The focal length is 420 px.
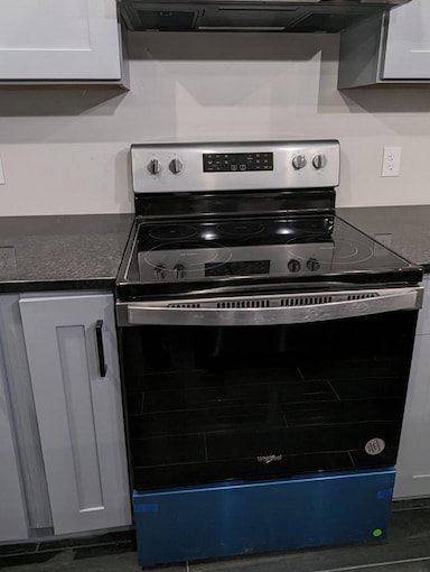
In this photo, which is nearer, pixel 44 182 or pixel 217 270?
pixel 217 270

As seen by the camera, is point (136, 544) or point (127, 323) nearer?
point (127, 323)

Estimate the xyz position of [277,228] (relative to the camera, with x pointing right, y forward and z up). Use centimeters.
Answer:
(22, 148, 21)

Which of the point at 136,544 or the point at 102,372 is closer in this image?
the point at 102,372

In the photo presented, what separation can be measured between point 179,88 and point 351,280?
37.3 inches

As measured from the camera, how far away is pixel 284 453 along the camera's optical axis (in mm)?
1300

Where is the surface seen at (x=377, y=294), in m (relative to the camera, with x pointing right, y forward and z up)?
(0.42, 1.10, -0.01)

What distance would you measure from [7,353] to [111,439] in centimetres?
38

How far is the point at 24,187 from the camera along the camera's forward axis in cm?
156

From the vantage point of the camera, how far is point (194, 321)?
1042 millimetres

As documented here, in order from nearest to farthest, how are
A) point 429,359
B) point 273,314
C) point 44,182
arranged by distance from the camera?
point 273,314, point 429,359, point 44,182

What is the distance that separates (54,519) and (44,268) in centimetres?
77

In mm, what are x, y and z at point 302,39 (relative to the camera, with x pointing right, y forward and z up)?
(327, 1451, 916)

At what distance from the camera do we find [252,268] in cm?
113

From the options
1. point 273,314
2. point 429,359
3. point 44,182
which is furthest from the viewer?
point 44,182

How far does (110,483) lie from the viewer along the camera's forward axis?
4.43 ft

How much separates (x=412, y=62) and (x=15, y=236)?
1399 millimetres

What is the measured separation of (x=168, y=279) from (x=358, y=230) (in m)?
0.74

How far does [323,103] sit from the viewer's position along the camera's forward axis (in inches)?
61.2

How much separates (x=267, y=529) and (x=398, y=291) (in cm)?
83

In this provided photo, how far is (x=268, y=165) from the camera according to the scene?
1497 millimetres

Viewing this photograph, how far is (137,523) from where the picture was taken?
133 centimetres

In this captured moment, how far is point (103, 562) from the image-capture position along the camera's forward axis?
57.2 inches
